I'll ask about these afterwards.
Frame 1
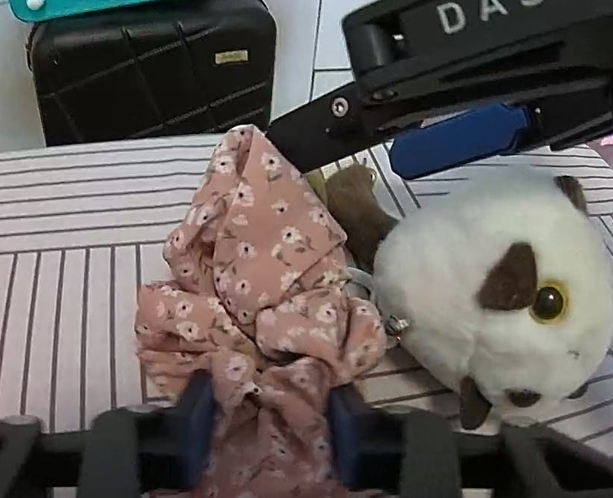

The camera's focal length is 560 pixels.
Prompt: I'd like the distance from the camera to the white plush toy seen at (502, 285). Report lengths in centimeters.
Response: 13.1 cm

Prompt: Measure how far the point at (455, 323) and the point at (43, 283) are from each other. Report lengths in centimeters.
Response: 14.9 cm

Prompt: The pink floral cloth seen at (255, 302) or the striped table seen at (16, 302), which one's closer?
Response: the pink floral cloth

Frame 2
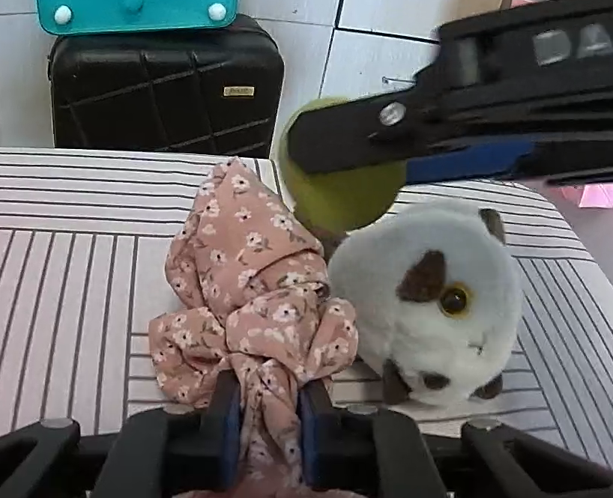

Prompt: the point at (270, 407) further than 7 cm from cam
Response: yep

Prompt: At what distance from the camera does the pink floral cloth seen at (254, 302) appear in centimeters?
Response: 13.8 cm

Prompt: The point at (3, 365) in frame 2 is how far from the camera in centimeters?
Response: 18.8 cm

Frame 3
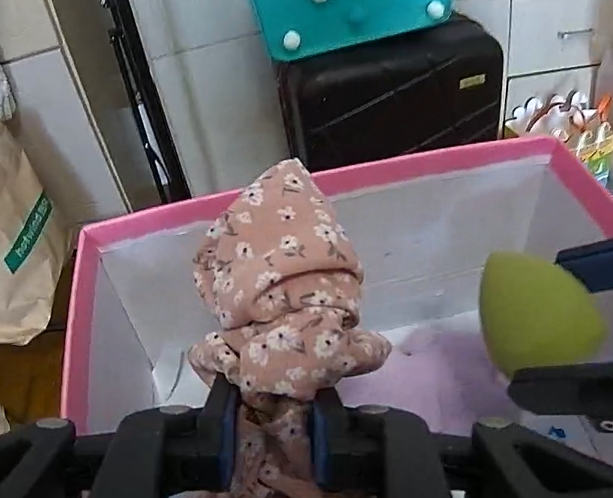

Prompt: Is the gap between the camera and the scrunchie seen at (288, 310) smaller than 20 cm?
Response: yep

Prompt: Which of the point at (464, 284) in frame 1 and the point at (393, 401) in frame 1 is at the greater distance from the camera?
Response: the point at (393, 401) in frame 1

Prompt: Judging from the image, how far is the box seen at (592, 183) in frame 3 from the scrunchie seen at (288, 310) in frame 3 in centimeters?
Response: 14.5 cm

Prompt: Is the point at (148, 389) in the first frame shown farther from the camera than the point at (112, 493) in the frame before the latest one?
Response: yep

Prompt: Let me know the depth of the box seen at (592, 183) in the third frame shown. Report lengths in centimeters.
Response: 20.5 cm

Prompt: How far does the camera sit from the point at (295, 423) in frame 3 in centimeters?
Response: 12.7 cm

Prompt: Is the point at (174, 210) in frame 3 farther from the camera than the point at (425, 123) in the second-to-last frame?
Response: yep

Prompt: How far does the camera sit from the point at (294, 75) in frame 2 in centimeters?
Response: 106.5 cm

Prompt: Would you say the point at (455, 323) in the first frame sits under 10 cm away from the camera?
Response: nope

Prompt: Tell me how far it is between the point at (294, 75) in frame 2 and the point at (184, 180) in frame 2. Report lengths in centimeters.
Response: 82.3 cm

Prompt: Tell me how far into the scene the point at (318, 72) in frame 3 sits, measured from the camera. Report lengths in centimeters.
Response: 78.5 cm

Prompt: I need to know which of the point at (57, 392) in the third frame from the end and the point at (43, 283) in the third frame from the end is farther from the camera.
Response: the point at (43, 283) in the third frame from the end

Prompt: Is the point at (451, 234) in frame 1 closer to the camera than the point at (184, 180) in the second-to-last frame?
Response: yep

